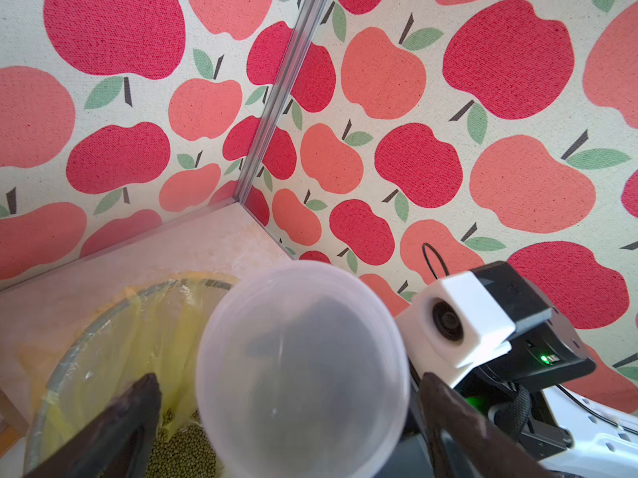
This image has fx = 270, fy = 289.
Check whether the distance from the camera to the surface at [150, 210] exceeds 1.1 m.
=> No
How much distance lies between the surface at [150, 210] and the surface at [113, 158], point to point?
=> About 0.172 m
Check whether the surface at [113, 158] lies at a greater depth than the surface at [162, 160].
=> No
From this vantage point, how far off is the surface at [488, 104]?
=> About 0.506 m
How far from the surface at [488, 104] is the surface at [116, 451]?
=> About 0.628 m
Does the gap between the lens and the surface at [116, 451] exceed 0.04 m?
=> Yes
What depth does the camera see the surface at [590, 65] at?
=> About 0.438 m
From the camera, how far is the surface at [55, 249]?
=> About 0.446 m
